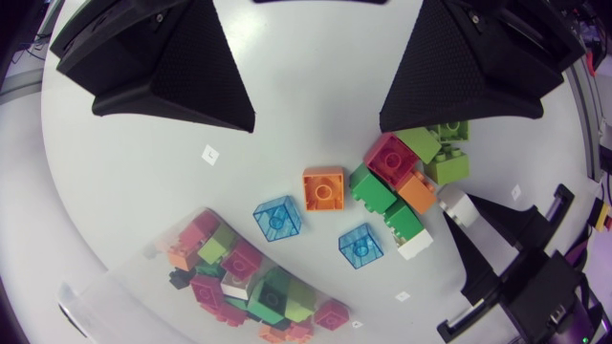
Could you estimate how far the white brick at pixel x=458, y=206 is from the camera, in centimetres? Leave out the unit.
15.4
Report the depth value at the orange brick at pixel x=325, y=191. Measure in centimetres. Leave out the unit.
17.9
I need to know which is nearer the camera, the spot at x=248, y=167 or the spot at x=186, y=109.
spot at x=186, y=109
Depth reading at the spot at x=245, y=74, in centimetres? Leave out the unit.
16.2
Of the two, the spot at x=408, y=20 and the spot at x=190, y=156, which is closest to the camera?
spot at x=408, y=20
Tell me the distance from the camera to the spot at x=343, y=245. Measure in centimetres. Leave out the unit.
19.1
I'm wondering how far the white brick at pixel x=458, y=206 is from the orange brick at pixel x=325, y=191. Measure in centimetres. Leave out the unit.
11.6
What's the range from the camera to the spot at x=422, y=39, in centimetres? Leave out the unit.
6.2
